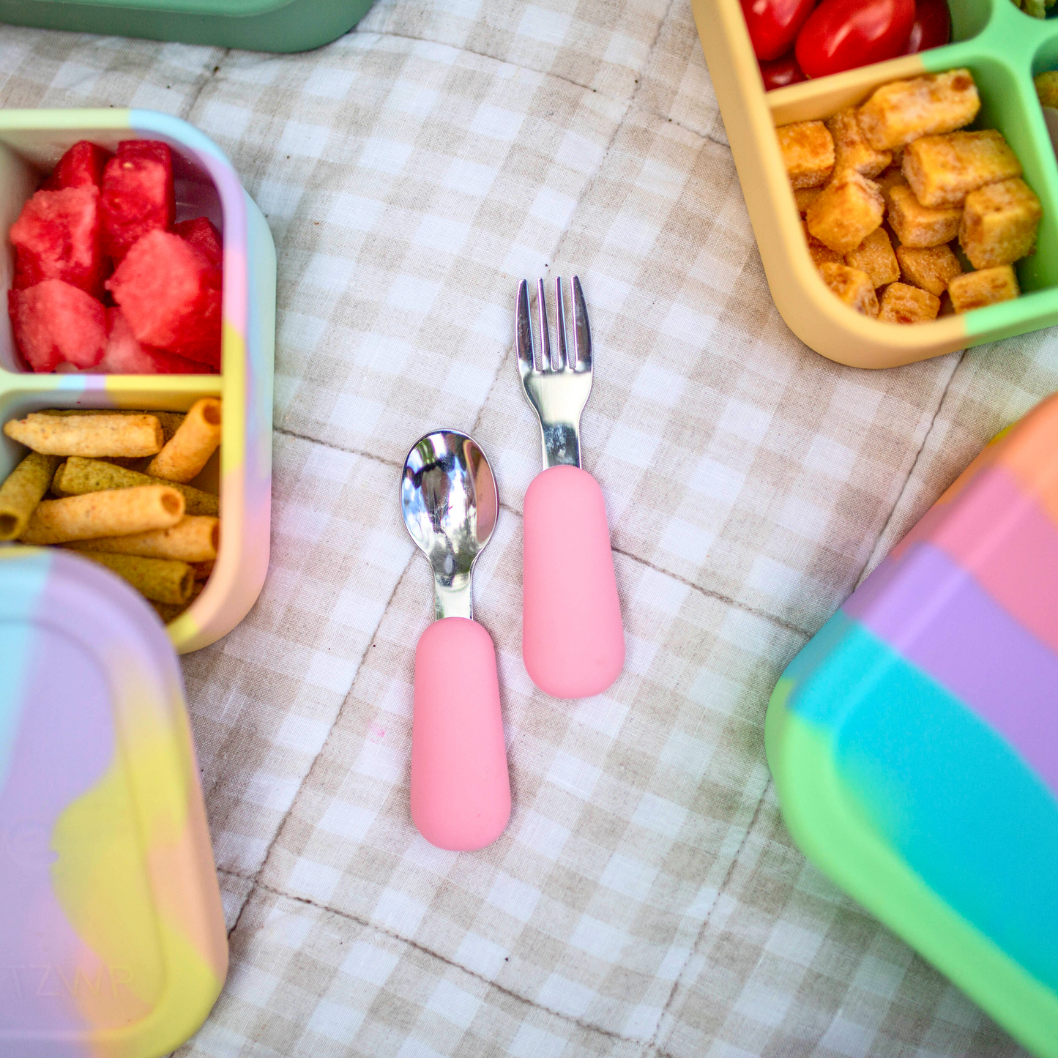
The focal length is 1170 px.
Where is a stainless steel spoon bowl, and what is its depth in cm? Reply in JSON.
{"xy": [449, 512], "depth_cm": 30.8}
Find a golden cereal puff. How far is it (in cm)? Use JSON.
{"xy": [104, 514], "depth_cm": 28.0}
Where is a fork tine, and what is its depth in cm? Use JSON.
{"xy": [581, 328], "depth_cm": 31.4}
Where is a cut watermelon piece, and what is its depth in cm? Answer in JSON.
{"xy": [170, 296], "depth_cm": 28.7}
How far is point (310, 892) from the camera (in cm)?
30.6
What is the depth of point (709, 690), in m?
0.31
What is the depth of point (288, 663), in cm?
31.1
